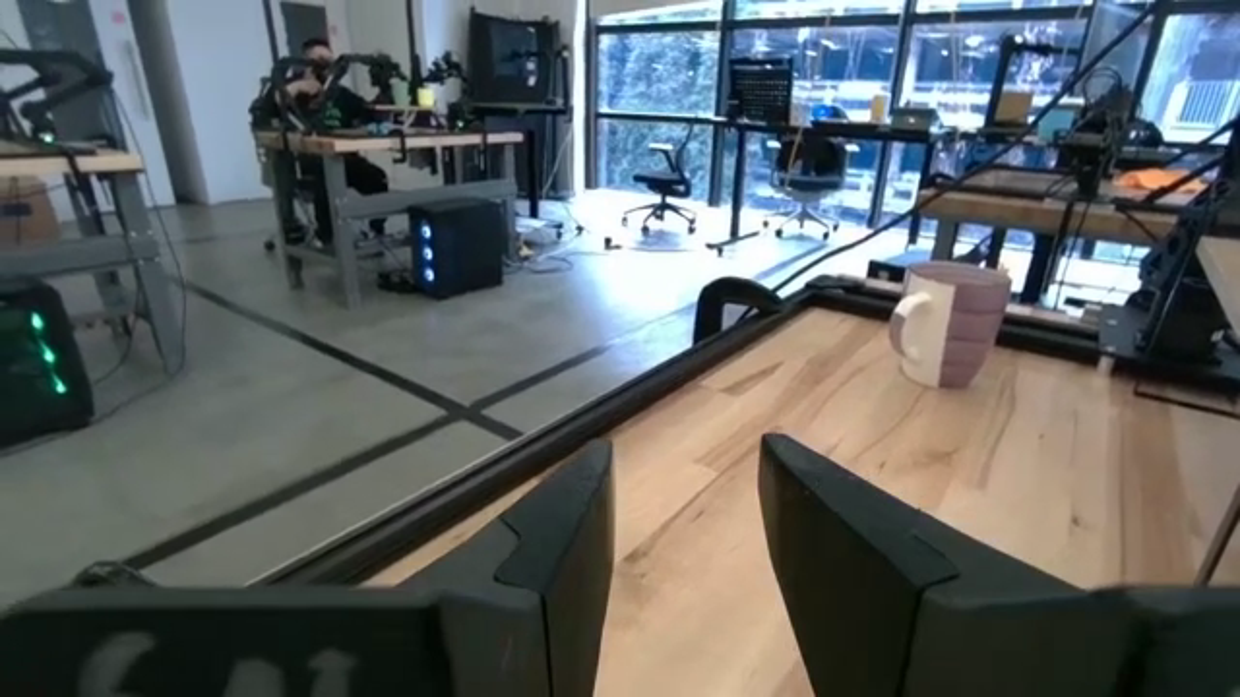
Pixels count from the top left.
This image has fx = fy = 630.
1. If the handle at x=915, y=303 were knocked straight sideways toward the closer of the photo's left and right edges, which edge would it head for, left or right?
Right.
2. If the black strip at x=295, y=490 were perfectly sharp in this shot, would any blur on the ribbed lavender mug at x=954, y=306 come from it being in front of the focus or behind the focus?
In front of the focus.
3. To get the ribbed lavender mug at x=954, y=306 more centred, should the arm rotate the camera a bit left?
No.
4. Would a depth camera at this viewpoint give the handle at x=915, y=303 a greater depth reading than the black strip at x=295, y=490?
No.
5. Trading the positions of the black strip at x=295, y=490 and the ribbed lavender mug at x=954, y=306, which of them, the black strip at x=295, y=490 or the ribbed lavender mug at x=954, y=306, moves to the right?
The black strip.
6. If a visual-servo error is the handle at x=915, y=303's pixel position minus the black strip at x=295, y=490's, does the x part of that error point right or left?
Right.
